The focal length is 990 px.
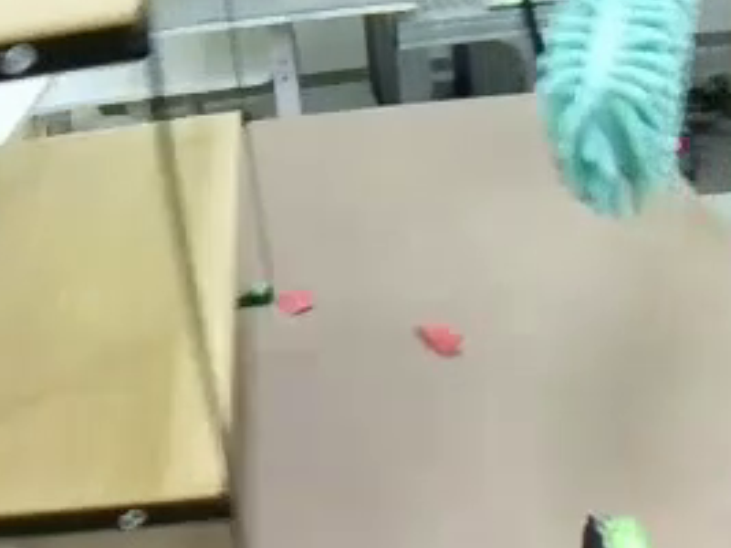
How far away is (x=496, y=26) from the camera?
193.5 cm

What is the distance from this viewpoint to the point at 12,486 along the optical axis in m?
0.363

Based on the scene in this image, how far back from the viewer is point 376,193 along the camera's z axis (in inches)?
36.65

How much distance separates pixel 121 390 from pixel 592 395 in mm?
348

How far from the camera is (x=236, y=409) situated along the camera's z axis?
659mm

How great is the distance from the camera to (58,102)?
1.997 m

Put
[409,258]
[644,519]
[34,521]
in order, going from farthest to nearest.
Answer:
[409,258] > [644,519] > [34,521]

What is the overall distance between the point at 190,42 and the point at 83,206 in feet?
5.494

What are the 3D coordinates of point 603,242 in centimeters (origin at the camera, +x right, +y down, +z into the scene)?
(20.1, -2.6, 82.0)

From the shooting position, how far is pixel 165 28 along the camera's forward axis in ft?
6.058

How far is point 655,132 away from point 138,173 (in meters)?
0.318

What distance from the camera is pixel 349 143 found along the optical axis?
104.0 cm

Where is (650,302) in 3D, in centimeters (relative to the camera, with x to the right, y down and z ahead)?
(21.8, 2.2, 73.8)

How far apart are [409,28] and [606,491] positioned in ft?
4.963

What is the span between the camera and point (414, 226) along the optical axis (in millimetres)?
868

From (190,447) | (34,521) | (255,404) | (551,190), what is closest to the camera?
(34,521)

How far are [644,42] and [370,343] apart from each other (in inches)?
12.71

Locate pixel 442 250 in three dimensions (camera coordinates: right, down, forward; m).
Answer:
(0.064, -0.019, 0.827)

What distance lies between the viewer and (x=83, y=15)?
0.873 ft

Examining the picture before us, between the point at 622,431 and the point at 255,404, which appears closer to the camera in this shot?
the point at 622,431

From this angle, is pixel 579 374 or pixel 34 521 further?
pixel 579 374

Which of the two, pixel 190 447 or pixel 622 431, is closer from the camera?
pixel 190 447

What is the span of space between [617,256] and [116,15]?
0.609 metres
